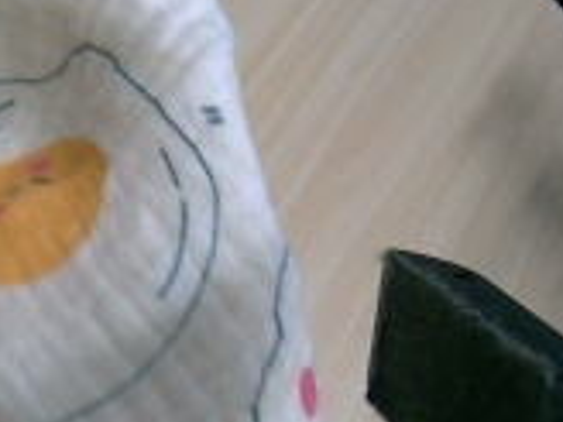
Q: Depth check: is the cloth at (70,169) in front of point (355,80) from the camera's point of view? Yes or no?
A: yes
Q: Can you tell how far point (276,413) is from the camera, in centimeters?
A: approximately 12.3 cm
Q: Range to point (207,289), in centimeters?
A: approximately 11.1 cm
